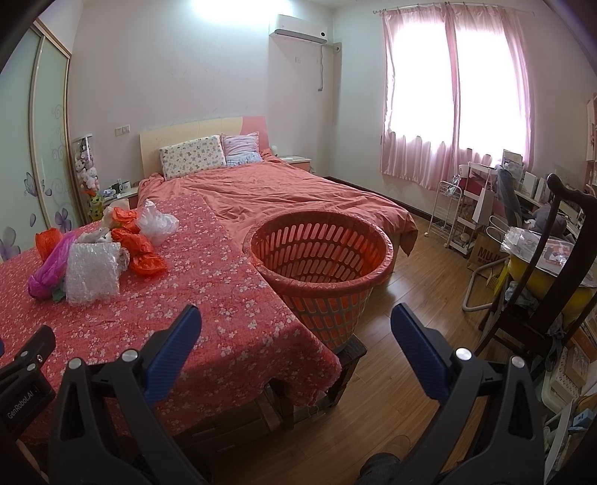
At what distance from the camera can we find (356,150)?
9.425 feet

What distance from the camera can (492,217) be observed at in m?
1.276

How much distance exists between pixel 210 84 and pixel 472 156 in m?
2.821

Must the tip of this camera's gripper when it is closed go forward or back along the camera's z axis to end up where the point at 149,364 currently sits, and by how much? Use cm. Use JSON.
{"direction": "back", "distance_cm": 6.9}

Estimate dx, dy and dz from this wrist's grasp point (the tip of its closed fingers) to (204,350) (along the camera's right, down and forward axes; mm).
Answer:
(-95, 71, 71)

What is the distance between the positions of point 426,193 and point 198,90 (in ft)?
9.116

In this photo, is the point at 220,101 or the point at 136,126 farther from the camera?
the point at 220,101

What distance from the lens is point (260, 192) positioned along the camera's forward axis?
4.946 ft

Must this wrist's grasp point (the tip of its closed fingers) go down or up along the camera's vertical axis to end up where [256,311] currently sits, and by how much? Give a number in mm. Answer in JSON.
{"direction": "down", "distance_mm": 41}

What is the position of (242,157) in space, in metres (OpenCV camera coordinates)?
(-0.590, -0.935, 2.302)

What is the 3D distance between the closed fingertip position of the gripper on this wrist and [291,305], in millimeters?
220

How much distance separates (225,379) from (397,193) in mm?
2782

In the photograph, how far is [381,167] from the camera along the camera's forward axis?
257.1cm

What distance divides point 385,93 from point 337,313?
2753 millimetres

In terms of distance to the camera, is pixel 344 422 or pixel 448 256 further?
pixel 448 256

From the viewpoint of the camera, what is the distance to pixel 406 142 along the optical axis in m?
2.175

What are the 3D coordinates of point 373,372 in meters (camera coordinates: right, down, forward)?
(0.339, 0.568, 0.865)

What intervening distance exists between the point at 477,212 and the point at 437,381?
188.7 centimetres

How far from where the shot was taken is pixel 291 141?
288.0 cm

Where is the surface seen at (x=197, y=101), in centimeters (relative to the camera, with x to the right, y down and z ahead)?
(-109.7, -157.9, 200.7)

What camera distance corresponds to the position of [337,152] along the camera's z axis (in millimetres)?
3160

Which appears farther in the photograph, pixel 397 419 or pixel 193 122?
pixel 193 122

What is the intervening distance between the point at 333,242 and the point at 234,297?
0.338 m

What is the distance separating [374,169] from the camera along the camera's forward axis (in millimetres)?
2738

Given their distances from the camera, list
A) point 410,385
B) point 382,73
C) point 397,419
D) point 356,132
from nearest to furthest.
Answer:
point 397,419
point 410,385
point 382,73
point 356,132

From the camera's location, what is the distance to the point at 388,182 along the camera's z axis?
8.573 feet

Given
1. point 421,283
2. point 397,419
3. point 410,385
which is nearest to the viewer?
point 397,419
